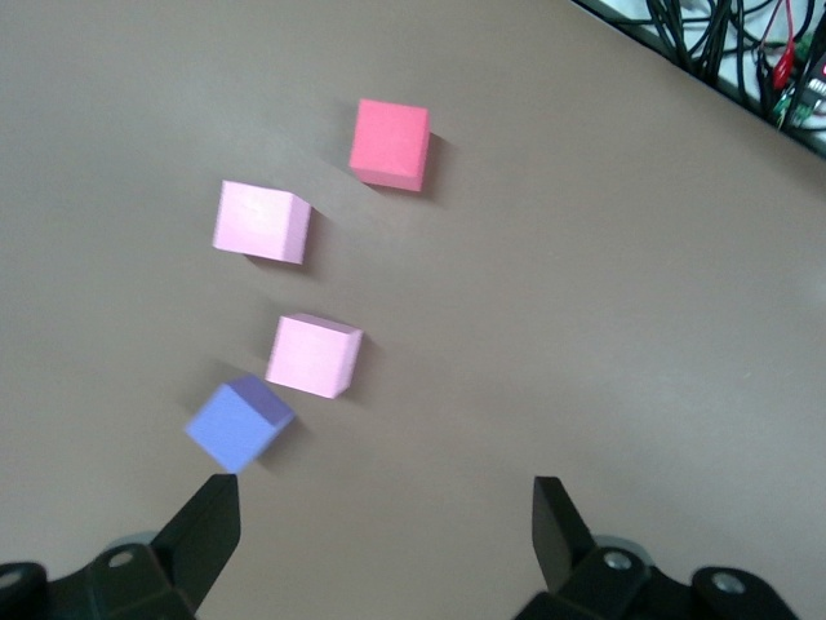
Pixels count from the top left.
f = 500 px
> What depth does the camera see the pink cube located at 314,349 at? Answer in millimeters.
442 mm
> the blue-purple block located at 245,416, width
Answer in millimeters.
77 mm
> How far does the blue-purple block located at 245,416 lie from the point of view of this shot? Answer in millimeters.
449 mm
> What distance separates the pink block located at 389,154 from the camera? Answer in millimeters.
428 mm
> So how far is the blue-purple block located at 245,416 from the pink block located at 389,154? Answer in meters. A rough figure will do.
0.26 m
